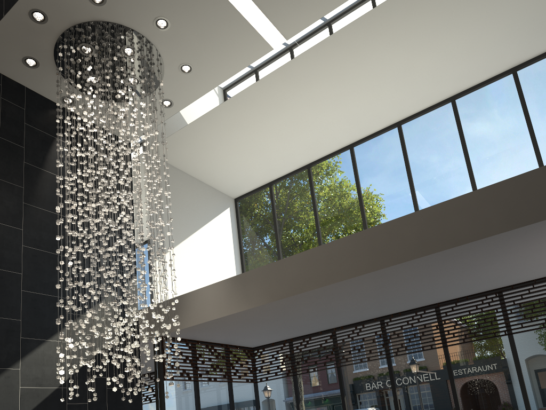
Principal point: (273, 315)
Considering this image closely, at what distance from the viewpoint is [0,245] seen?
5.22 metres

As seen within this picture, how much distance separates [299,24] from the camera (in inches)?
218

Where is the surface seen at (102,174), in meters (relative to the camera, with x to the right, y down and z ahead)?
(-1.90, -1.57, 5.12)

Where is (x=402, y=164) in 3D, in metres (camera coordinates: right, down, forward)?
(2.10, -2.45, 7.47)

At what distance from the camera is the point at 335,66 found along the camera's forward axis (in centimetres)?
626

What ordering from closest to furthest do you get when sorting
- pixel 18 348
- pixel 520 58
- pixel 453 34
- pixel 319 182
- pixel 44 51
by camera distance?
1. pixel 18 348
2. pixel 44 51
3. pixel 453 34
4. pixel 520 58
5. pixel 319 182

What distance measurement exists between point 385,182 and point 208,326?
378 cm

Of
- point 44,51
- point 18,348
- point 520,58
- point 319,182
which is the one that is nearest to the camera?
point 18,348

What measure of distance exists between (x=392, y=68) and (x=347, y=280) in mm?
3381

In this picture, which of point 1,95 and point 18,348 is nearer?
point 18,348

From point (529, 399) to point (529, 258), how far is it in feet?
6.54

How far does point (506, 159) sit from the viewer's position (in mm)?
6568

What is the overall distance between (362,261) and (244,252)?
4.39 m

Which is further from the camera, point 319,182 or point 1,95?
point 319,182

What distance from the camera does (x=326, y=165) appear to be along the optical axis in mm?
8300

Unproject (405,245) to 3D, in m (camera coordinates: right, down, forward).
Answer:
(1.39, -0.74, 4.82)

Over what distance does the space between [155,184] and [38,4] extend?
217cm

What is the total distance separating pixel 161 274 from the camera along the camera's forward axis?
5.11m

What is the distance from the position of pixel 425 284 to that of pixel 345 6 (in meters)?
3.41

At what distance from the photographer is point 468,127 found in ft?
22.8

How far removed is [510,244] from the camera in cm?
464

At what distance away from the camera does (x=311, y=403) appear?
7.82 m

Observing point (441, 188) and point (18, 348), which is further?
point (441, 188)
